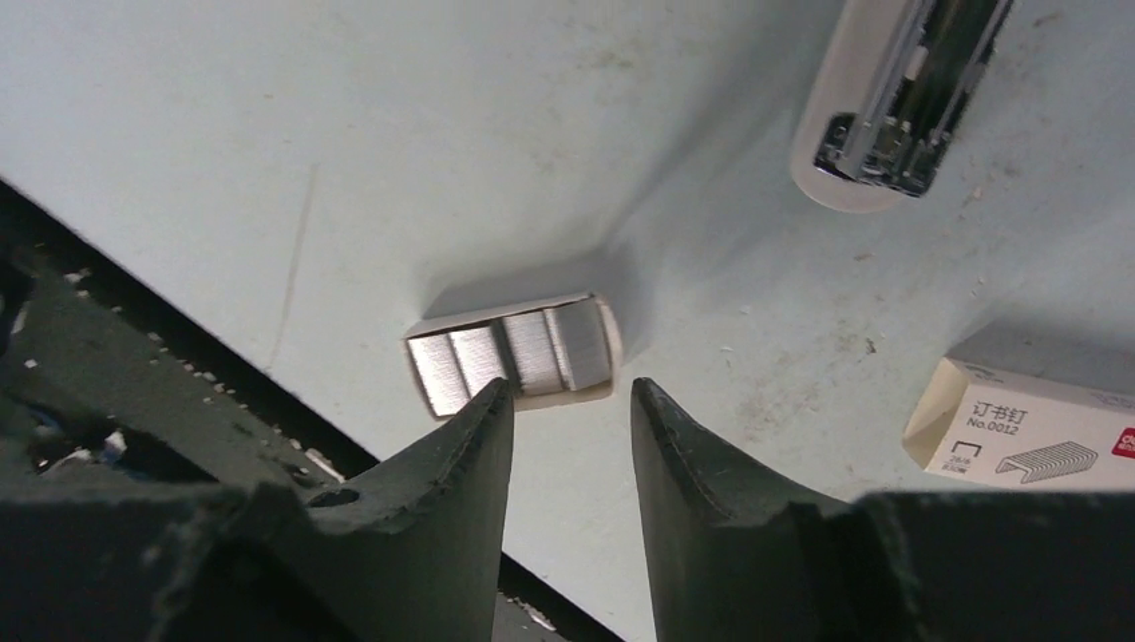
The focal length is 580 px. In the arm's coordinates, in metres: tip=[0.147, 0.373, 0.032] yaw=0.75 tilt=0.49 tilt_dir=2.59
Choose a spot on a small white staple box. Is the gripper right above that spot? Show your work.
Small white staple box: pixel (1007, 431)
Spot straight below the gripper: (576, 366)
Offset right in the picture ≈ 0.114 m
Offset up in the picture ≈ -0.012 m
Picture right, in the arm's axes = (cos(yaw), sin(yaw)) = (cos(0.75), sin(0.75)) = (0.732, 0.682)
Picture up, in the arm's axes = (-sin(yaw), cos(yaw)) = (-0.682, 0.732)
Move = offset right · picture right + offset up · picture up = 0.114 · (0.732, 0.682) + (-0.012) · (-0.682, 0.732) = (0.092, 0.069) m
Target = tip + move = (0.147, 0.373) + (0.092, 0.069) = (0.239, 0.442) m
Distance to move = √(0.092² + 0.069²) = 0.115 m
Lined up (within 0.02 m)? 0.115 ≥ 0.02, so no
